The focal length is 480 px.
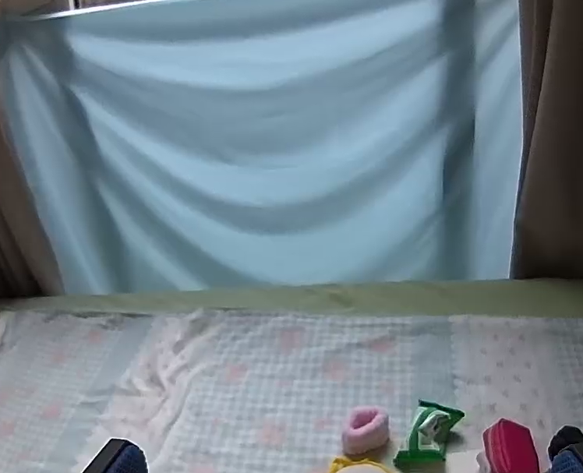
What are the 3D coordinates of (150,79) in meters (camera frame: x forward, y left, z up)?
(1.046, 0.328, 0.369)

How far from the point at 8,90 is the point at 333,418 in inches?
44.79

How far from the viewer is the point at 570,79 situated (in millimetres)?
695

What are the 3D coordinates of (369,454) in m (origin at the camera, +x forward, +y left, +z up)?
(0.605, -0.103, -0.297)

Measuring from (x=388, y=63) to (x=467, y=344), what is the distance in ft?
1.931

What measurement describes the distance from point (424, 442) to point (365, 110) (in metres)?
0.697

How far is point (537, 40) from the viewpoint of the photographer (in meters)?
0.720

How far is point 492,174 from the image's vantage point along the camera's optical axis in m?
1.024

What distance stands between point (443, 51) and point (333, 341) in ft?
2.060

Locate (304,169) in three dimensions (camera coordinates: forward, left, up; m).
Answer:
(1.096, -0.027, 0.153)

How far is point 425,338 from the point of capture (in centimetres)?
78.3

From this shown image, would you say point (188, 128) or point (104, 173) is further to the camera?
point (104, 173)

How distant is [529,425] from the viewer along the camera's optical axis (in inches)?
23.29

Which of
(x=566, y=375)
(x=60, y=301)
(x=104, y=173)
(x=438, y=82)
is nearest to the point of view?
(x=566, y=375)

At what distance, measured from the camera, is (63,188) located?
3.997 feet

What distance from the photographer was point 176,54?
39.87 inches

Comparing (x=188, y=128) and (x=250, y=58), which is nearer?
(x=250, y=58)

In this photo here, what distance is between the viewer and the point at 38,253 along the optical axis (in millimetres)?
1130

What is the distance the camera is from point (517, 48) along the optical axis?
886 mm

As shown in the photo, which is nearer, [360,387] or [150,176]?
[360,387]

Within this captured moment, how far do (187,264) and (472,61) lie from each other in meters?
0.860

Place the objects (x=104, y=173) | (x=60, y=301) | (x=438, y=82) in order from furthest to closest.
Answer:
(x=104, y=173)
(x=60, y=301)
(x=438, y=82)

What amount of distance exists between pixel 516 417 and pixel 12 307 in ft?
3.841
